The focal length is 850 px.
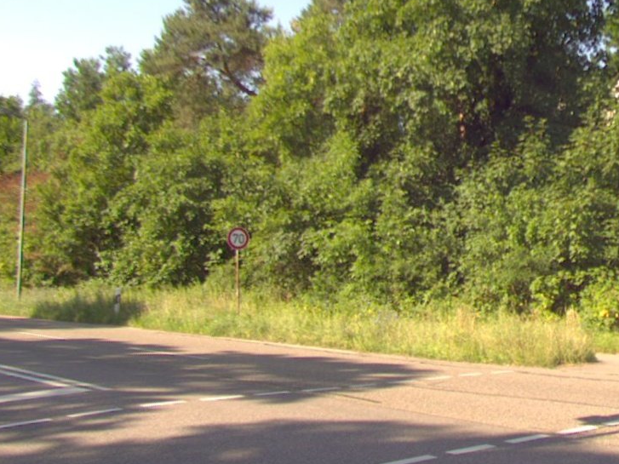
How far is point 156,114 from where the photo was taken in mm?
43746

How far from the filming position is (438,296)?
23.1 metres

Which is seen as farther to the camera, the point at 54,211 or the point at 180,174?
the point at 54,211

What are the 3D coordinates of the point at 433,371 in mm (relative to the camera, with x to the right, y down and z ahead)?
(1985, 2161, 13402)

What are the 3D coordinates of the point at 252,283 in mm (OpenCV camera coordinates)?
(-2055, 1943, 33987)

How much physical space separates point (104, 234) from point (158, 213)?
1462cm

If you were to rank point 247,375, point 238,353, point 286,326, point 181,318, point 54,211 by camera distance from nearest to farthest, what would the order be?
point 247,375 < point 238,353 < point 286,326 < point 181,318 < point 54,211

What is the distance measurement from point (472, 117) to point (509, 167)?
6.18m

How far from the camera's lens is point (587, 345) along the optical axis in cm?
1419

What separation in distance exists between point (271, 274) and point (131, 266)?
11140mm

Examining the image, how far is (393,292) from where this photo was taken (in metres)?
24.0

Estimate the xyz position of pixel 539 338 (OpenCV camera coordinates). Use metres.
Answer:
(3.86, 1.75, 13.89)

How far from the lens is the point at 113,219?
137 ft

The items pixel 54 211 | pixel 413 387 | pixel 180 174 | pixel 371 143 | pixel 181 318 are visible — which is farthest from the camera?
pixel 54 211

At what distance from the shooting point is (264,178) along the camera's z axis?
2944 centimetres

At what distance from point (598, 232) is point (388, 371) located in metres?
11.3

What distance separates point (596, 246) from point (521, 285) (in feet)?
7.67

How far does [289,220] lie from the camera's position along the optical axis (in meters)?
28.3

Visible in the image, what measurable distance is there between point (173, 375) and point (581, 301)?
42.0ft

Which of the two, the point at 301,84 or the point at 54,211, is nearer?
the point at 301,84

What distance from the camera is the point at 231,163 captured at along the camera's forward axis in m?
36.4

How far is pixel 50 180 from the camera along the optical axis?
47789mm

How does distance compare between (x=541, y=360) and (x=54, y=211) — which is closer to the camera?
(x=541, y=360)
